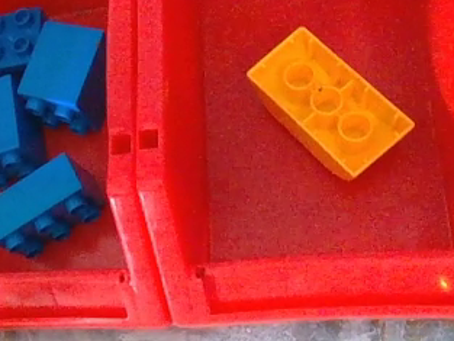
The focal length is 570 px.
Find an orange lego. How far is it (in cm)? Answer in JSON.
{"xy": [319, 99], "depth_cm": 23.3}
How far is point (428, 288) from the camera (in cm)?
19.1
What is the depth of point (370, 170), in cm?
23.9
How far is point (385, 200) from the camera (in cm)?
23.5
